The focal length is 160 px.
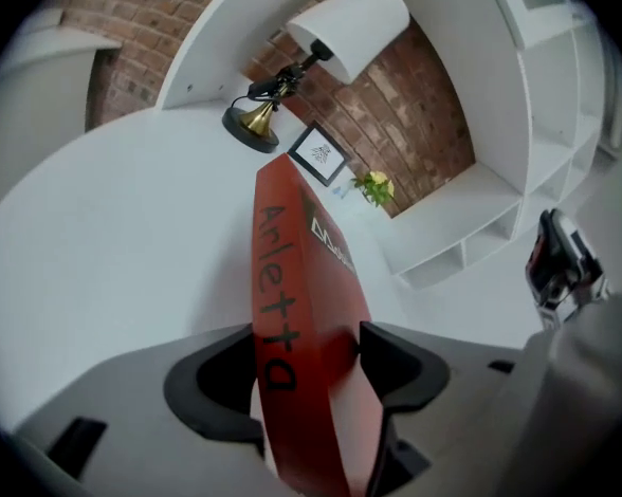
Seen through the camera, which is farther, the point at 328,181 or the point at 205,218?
the point at 328,181

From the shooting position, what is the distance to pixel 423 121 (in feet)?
1.211

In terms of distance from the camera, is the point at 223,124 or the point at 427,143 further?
the point at 427,143

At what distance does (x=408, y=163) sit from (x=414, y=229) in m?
0.252

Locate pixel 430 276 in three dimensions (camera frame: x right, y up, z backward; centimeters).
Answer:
(51.4, -12.4, -59.1)

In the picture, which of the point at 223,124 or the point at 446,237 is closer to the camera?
the point at 223,124

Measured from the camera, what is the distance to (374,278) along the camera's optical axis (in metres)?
0.429

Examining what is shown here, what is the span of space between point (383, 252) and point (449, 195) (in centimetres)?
32.5

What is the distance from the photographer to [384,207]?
652 mm

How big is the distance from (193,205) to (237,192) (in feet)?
0.226

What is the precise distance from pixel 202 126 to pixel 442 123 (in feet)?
2.262

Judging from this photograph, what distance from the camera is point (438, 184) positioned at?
54.8 centimetres

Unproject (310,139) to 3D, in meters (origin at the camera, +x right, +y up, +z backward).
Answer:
(-0.002, 0.287, -0.368)

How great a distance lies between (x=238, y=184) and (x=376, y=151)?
1.585 ft

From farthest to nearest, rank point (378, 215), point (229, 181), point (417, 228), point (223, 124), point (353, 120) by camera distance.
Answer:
point (378, 215) → point (417, 228) → point (353, 120) → point (223, 124) → point (229, 181)

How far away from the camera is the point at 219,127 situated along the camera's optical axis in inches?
9.03

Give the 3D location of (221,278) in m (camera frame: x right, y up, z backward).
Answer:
(-0.087, -0.030, -0.143)

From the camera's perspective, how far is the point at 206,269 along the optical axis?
0.136 m

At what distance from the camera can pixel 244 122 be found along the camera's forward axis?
9.78 inches

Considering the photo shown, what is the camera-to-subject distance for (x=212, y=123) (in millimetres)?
218

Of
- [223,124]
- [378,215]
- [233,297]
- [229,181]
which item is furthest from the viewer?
[378,215]

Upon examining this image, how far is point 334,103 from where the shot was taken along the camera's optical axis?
36.2 cm

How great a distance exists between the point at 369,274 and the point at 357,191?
25.2 cm
